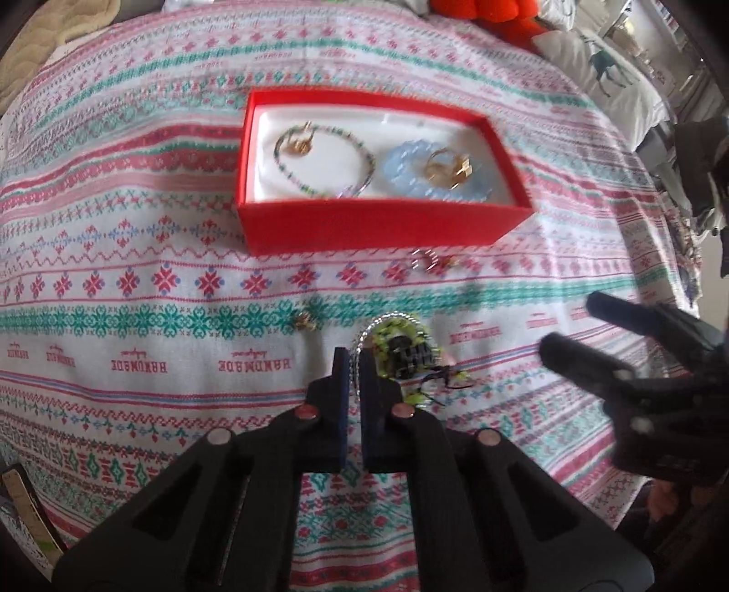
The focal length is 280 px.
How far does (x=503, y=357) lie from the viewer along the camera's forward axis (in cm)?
17.0

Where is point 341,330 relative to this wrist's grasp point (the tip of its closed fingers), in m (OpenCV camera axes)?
(-0.006, -0.011, 0.025)

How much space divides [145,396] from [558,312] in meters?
0.310

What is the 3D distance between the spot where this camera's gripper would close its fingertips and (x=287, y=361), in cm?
4.0

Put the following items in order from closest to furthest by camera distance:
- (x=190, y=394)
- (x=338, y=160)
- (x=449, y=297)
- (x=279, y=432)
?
(x=279, y=432), (x=190, y=394), (x=338, y=160), (x=449, y=297)

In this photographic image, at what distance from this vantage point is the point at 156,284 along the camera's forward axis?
0.435 ft

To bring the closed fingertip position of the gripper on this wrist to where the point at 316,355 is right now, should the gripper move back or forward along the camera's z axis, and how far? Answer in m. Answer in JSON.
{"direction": "forward", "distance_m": 0.019}

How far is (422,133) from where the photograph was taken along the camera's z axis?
0.578 feet

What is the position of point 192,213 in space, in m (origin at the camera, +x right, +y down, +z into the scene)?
(-0.102, -0.047, 0.153)

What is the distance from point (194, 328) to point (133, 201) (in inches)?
3.85

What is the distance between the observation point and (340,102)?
0.158 metres

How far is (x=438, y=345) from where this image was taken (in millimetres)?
165

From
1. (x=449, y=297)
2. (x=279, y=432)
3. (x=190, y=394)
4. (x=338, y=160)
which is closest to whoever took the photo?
(x=279, y=432)

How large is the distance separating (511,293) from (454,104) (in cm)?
22.8

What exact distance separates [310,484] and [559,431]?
183mm

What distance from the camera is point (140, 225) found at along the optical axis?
0.444 ft

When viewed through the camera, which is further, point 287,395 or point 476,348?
point 476,348

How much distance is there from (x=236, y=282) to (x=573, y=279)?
11.48 inches

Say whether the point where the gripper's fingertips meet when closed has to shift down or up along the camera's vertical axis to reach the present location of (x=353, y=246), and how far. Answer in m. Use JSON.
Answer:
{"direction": "up", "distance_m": 0.060}

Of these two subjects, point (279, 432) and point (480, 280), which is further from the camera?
point (480, 280)

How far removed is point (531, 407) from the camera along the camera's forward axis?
15.4 cm

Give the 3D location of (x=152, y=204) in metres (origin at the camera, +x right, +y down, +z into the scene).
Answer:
(-0.130, -0.054, 0.142)

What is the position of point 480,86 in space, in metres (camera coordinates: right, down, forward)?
(0.176, -0.276, 0.282)

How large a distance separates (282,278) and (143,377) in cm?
10.3

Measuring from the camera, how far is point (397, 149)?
6.34 inches

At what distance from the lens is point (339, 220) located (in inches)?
5.49
